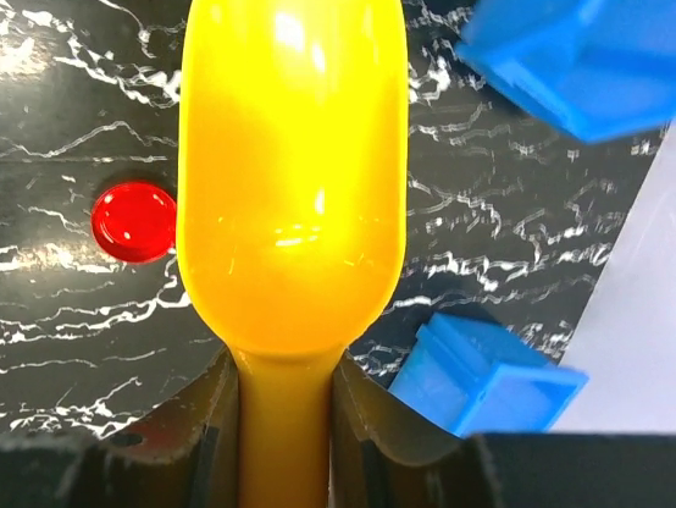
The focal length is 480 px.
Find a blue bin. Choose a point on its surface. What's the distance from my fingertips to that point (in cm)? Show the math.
Where the fingertips would meet: at (284, 344), depth ≈ 14.9 cm
Blue bin: at (471, 377), depth ≈ 46.5 cm
Ahead = object depth - fingertip depth = 46.5 - 14.9 = 31.6 cm
Right of the fingertips ≈ 17.9 cm
Down from the fingertips ≈ 7.4 cm
Distance = sqrt(ahead^2 + right^2 + down^2) = sqrt(31.6^2 + 17.9^2 + 7.4^2) = 37.1 cm
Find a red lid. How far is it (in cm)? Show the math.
Pixel: (134, 215)
Opposite edges: (134, 181), (134, 261)
Size in pixels = 261 - 181 = 80 px
Real size ≈ 6.3 cm
Distance from the camera = focal length * real size / size in pixels = 480 * 6.3 / 80 = 37.8 cm
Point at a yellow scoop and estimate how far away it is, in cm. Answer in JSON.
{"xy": [294, 106], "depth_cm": 10.6}
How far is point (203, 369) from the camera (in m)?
0.114
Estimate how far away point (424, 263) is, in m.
0.494
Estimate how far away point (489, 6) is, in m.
0.356
